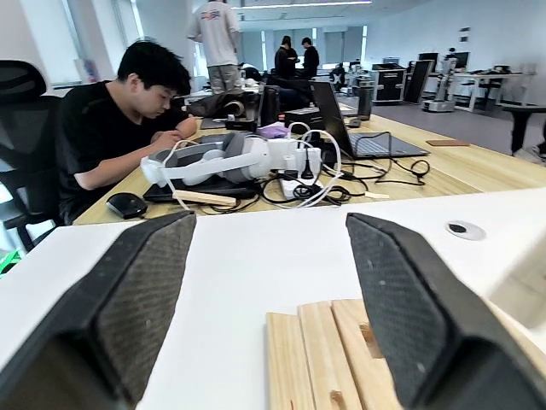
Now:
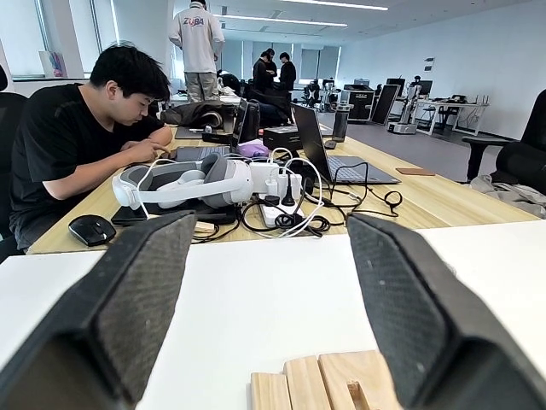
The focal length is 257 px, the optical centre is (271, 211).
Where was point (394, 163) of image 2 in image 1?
[424, 136]
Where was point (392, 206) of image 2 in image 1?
[418, 176]
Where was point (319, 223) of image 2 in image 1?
[339, 193]
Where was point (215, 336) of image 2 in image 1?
[234, 289]
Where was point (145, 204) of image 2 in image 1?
[172, 181]
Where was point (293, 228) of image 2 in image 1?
[311, 198]
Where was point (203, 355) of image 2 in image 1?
[223, 304]
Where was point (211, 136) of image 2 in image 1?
[233, 123]
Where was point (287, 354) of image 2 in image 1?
[302, 304]
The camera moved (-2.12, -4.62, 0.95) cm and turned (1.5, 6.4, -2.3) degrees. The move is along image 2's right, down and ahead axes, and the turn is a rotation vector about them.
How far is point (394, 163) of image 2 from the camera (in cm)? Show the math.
Same point in image 1: (424, 136)
Lens distortion: small
Corrected for the turn = (424, 136) rotated by (-1.5, -6.4, 2.3) degrees = (389, 153)
Parallax in y = 153 - 163 = -10 px
Pixels from centre = 153 - 211 = -58 px
Depth = (focal length * move down - pixels from centre * move ahead) / parallax = (257 * (-4.62) - (-58) * 0.95) / (-10) = (-1187.34 - (-55.1)) / (-10) = -1132.24 / (-10) = 113.2 cm
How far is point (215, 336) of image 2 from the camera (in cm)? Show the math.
Same point in image 1: (234, 289)
Lens distortion: small
Corrected for the turn = (234, 289) rotated by (-1.5, -6.4, 2.3) degrees = (200, 296)
Parallax in y = 296 - 336 = -40 px
Pixels from centre = 296 - 211 = 85 px
Depth = (focal length * move down - pixels from centre * move ahead) / parallax = (257 * (-4.62) - 85 * 0.95) / (-40) = (-1187.34 - 80.75) / (-40) = -1268.09 / (-40) = 31.7 cm
